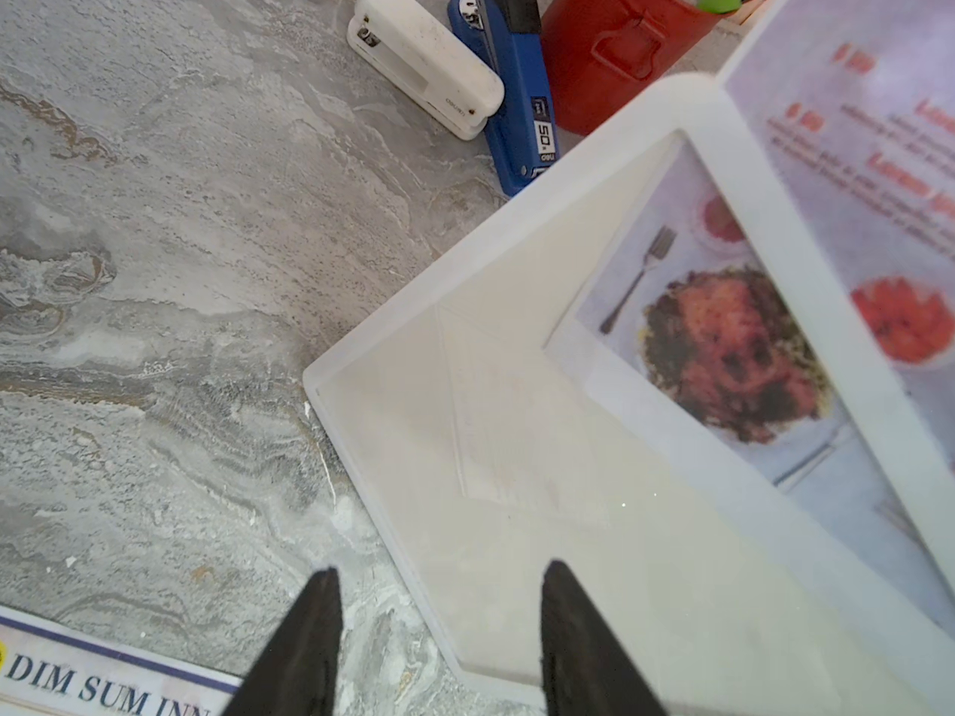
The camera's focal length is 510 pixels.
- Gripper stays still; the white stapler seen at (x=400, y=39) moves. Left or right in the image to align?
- right
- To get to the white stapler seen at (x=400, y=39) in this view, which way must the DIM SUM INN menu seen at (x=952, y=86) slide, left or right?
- left
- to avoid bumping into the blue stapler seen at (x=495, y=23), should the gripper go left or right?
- left
